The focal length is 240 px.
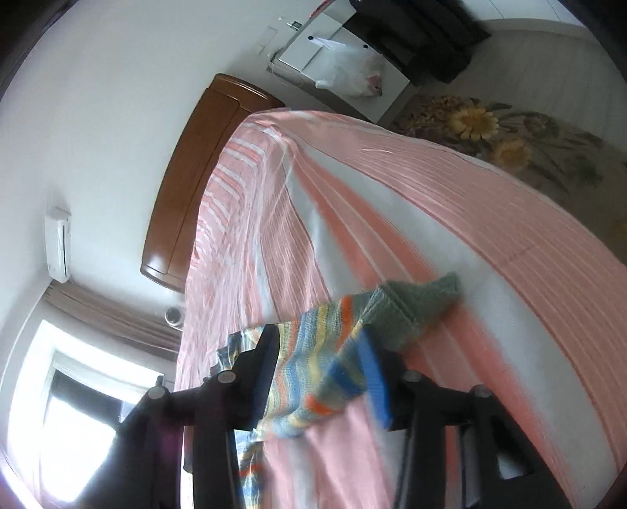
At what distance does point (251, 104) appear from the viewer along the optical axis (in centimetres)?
122.6

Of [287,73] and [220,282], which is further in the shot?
[287,73]

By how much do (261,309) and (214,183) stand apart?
125.3 cm

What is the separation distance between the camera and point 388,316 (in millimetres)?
119

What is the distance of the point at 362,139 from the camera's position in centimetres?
34.0

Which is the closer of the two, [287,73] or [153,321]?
[287,73]

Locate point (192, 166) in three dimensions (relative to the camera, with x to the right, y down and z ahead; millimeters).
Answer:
(-849, -688, 1385)

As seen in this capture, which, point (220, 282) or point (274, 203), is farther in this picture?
point (220, 282)

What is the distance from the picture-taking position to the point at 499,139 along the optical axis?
1.868 ft

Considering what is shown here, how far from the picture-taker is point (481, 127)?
0.646m

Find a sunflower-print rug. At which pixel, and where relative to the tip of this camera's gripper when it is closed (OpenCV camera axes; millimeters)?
[505,144], offset (638, -451, 414)

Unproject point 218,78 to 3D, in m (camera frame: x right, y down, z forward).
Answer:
(-0.623, -1.206, 1.089)

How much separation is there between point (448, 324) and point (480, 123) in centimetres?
98.3

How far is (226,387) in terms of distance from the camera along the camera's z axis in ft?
0.232

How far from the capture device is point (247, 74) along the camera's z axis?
116.7cm

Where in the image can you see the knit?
[345,345]

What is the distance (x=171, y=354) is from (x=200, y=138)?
2156 millimetres

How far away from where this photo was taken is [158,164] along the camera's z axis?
1386 mm

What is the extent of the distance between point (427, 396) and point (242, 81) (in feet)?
5.564
